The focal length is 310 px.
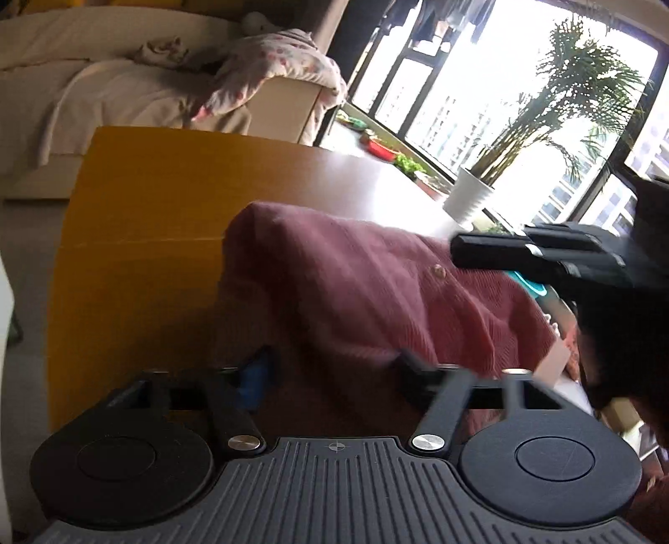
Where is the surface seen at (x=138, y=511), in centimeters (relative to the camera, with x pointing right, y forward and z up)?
(-3.7, 3.7, -4.4)

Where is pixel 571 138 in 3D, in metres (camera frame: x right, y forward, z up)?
(1.590, 1.492, 0.928)

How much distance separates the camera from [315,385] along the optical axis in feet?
0.452

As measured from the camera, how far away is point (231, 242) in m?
0.154

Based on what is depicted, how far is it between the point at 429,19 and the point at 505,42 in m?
0.762

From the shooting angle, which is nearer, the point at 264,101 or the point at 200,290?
the point at 200,290

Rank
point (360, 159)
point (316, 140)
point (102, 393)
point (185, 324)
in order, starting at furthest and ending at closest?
1. point (316, 140)
2. point (360, 159)
3. point (185, 324)
4. point (102, 393)

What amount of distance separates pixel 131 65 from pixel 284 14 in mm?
744

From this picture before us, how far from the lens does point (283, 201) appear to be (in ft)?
1.116

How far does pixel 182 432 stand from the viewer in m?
0.061

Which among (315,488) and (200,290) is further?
(200,290)

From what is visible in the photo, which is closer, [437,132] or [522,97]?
[522,97]

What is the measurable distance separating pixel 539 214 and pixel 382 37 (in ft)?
9.872

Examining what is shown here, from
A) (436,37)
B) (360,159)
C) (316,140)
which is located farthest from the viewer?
(436,37)

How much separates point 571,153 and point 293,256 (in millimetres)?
2278

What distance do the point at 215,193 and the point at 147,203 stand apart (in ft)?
0.246

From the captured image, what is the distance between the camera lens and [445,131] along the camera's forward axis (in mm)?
2582

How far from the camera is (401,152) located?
287.0 cm

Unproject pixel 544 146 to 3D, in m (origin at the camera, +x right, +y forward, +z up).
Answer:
(1.480, 1.706, 0.918)

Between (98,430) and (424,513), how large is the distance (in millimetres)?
76

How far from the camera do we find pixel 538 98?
1.501 m

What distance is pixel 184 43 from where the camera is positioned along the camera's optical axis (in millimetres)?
966

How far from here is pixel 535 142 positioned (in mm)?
1620
